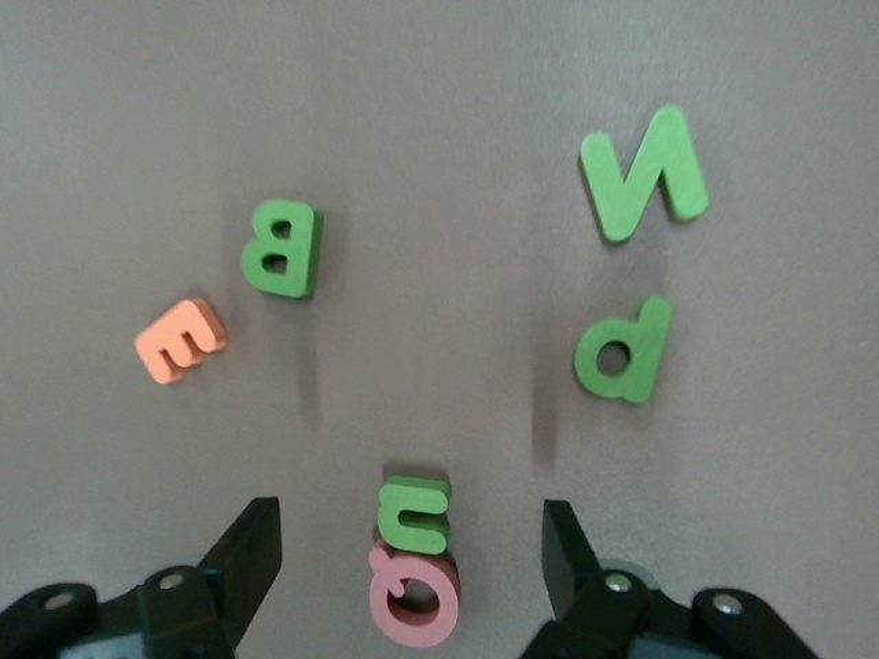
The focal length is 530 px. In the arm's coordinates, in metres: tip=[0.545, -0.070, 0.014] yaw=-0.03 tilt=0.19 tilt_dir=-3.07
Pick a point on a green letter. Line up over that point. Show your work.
Green letter: at (412, 511)
Where the gripper would land: (422, 514)
Error right in the picture ≈ -0.005 m
Error up in the picture ≈ -0.003 m
Picture right, in the arm's axes = (cos(yaw), sin(yaw)) = (cos(-0.03), sin(-0.03)) = (1.000, -0.030)
Picture up, in the arm's axes = (-sin(yaw), cos(yaw)) = (0.030, 1.000)
Move = error right × picture right + error up × picture up = -0.005 × (1.000, -0.030) + (-0.003) × (0.030, 1.000) = (-0.005, -0.003) m
Target = tip + move = (0.545, -0.070) + (-0.005, -0.003) = (0.540, -0.073) m
Distance to move = √((-0.005)² + (-0.003)²) = 0.006 m
Lined up before moving (within 0.02 m)? 0.006 < 0.02, so yes
